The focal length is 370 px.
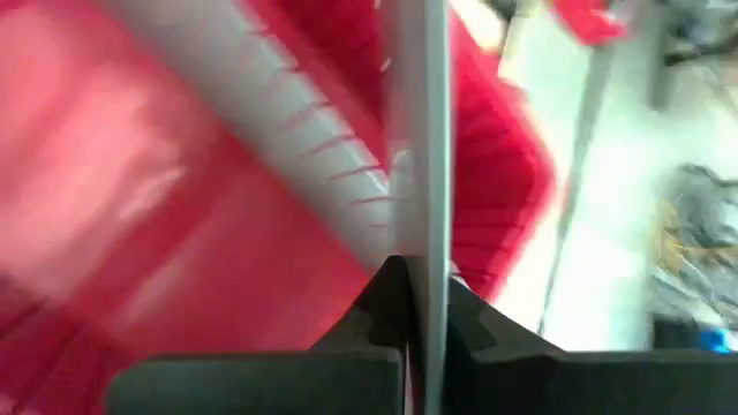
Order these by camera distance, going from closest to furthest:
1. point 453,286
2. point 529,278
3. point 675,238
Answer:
1. point 453,286
2. point 529,278
3. point 675,238

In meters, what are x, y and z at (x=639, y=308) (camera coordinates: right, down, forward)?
(1.786, 0.683, 2.506)

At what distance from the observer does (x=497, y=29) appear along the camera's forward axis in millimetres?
641

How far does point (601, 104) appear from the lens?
225.4 centimetres

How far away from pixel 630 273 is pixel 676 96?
139.7 cm

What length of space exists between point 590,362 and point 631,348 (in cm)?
309.6

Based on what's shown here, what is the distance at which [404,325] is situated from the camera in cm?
6.8

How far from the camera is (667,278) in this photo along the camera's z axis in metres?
2.648

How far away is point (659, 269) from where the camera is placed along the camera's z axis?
8.543 ft

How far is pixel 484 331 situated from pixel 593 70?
2628mm

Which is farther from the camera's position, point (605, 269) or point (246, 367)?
point (605, 269)

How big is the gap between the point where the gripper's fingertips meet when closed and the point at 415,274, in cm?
2.2

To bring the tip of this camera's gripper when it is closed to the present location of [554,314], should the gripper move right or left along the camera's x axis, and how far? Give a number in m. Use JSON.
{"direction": "right", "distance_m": 0.970}

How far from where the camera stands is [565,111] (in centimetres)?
207.2

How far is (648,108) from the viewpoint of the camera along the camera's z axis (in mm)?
2533

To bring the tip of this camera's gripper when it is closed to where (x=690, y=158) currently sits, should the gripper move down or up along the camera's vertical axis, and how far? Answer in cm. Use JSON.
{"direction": "up", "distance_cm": 40.1}

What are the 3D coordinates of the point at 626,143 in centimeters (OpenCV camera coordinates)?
(162.8, -42.0, 240.2)

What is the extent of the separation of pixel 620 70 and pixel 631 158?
56.8cm

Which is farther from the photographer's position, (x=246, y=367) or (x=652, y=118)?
(x=652, y=118)

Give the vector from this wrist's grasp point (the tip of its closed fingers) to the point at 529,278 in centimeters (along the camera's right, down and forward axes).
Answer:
(79.2, 35.0, 183.6)

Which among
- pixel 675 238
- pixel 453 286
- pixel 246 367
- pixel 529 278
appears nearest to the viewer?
pixel 246 367

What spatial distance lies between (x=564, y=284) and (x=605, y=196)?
0.648 metres

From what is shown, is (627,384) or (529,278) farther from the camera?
(529,278)

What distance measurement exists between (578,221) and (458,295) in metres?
2.384

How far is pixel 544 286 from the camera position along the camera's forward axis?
2007 millimetres

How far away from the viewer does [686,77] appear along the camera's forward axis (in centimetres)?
279.5

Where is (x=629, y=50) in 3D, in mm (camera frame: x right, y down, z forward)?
(1648, -1031, 2405)
